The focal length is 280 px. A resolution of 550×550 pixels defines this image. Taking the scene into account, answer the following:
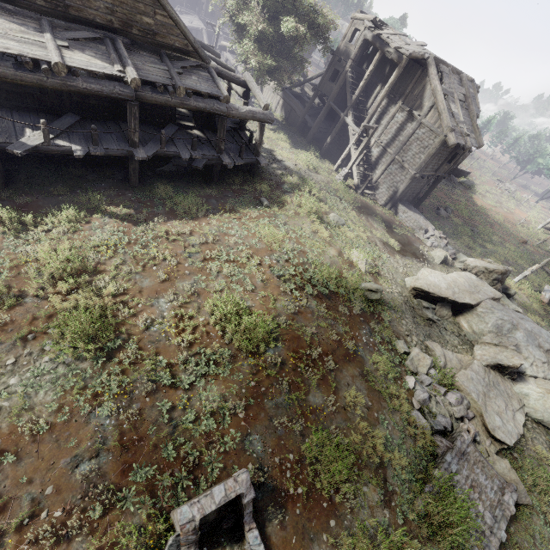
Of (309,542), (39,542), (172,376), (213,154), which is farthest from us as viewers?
(213,154)

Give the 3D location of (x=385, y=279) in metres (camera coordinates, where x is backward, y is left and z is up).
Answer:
(-14.44, -5.80, -0.25)

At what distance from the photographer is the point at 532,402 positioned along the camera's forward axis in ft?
37.6

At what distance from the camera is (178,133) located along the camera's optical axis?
14.0 m

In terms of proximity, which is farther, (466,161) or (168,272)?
(466,161)

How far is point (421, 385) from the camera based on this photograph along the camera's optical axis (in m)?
9.87

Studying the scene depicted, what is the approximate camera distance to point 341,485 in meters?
6.46

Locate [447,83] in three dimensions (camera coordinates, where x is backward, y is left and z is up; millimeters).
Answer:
(-20266, -12698, 14091)

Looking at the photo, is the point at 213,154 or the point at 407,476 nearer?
the point at 407,476

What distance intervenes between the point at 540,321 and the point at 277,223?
65.2 feet

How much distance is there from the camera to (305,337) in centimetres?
895

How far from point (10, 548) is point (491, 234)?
3837 cm

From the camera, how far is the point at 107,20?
34.7ft

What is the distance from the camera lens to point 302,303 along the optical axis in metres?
10.1

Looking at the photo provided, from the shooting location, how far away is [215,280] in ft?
33.4

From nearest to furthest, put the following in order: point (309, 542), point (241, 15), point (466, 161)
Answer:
1. point (309, 542)
2. point (241, 15)
3. point (466, 161)

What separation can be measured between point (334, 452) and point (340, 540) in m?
1.62

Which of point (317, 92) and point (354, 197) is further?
point (317, 92)

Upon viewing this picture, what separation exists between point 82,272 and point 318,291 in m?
8.28

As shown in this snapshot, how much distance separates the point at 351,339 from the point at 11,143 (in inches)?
545

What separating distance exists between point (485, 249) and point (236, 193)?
24578 mm

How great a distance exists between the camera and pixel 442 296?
14148 millimetres

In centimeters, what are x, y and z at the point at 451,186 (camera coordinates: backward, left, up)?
(-3900, -2505, 1249)
